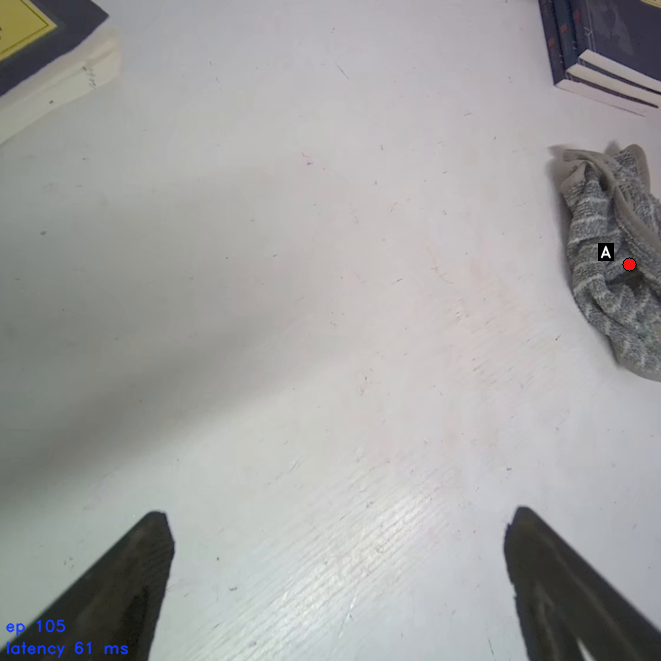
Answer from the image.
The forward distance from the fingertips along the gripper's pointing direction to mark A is 203 millimetres.
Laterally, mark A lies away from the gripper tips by 206 millimetres to the right.
